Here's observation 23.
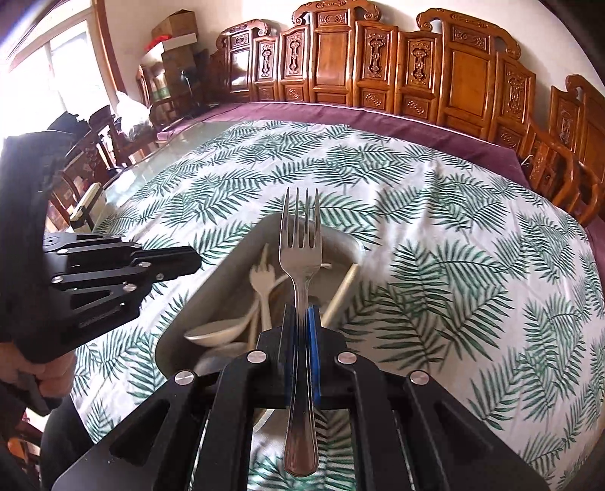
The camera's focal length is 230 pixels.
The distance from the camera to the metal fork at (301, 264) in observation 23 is 142 millimetres.
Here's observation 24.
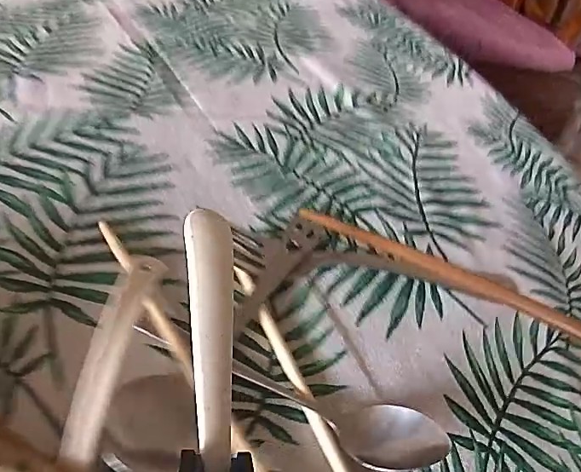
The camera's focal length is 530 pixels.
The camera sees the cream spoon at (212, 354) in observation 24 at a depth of 121 millimetres.
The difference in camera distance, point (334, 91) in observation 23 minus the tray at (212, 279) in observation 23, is 794 millimetres.
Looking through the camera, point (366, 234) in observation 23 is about 293 millimetres away.
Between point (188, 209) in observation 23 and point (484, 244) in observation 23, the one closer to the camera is point (484, 244) in observation 23.
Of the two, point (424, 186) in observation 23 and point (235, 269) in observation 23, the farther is point (424, 186) in observation 23.
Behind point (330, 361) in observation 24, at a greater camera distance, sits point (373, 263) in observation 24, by 45 millimetres.
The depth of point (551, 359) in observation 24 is 252 millimetres.
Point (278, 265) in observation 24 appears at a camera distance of 245 millimetres.
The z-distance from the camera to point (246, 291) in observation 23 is 257 millimetres.
